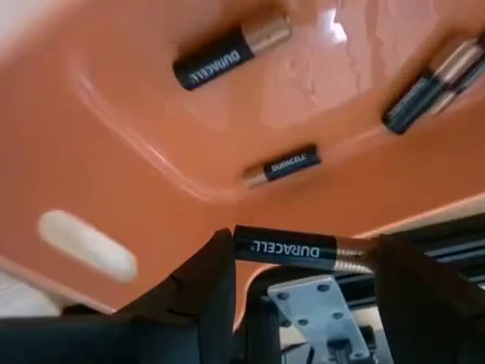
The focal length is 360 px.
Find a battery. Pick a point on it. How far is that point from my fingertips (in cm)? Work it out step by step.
Where the fingertips would meet: pixel (308, 245), depth ≈ 10.9 cm
Battery: pixel (261, 32), depth ≈ 14.6 cm
Forward = object depth − fingertip depth = 14.6 − 10.9 = 3.7 cm
Right of the fingertips ≈ -1.5 cm
Down from the fingertips ≈ -8.0 cm
Distance = √(forward² + right² + down²) = √(3.7² + (-1.5)² + (-8.0)²) = 8.9 cm
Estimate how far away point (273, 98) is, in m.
0.176
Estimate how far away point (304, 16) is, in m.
0.149
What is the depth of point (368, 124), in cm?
18.6
